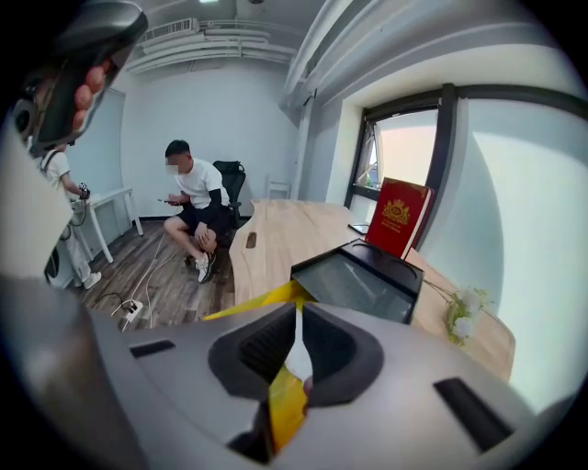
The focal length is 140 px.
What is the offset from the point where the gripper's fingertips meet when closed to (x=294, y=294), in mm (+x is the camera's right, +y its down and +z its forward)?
(3, 68, 154)

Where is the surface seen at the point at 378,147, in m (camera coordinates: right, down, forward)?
(0.876, -0.923, 1.225)

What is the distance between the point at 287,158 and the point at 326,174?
1.03 m

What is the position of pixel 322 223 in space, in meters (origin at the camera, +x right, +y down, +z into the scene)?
(0.136, -0.049, 0.703)

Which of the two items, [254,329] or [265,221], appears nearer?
[254,329]

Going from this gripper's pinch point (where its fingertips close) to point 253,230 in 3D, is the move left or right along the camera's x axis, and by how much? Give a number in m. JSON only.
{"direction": "left", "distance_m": 0.166}

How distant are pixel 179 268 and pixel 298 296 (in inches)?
61.12

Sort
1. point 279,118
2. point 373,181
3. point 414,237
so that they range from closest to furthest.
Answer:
point 414,237
point 373,181
point 279,118

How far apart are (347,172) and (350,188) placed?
0.19m

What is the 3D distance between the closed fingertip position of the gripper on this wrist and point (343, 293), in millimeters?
152

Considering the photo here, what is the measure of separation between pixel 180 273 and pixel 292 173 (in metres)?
2.15

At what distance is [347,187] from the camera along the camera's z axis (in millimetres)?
1496

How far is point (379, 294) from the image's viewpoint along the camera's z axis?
0.718 ft

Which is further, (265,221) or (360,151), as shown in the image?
(360,151)

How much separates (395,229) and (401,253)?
82 millimetres

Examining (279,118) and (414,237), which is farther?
(279,118)

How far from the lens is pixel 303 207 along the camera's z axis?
3.165ft

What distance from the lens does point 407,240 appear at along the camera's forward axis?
1.174 ft

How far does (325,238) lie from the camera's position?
0.55 meters

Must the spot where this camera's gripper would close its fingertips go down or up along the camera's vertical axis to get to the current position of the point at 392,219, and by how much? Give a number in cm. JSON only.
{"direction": "up", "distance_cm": 9.7}

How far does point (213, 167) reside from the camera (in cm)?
104.3

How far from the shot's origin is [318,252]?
44.4cm

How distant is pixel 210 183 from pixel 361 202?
146.4 centimetres

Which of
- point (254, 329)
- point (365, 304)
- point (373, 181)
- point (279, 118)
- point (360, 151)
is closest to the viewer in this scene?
point (254, 329)

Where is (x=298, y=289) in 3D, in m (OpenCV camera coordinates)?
(0.003, 0.112, 0.261)

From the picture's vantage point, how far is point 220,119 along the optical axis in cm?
166.6

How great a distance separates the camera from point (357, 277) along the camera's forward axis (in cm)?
25.8
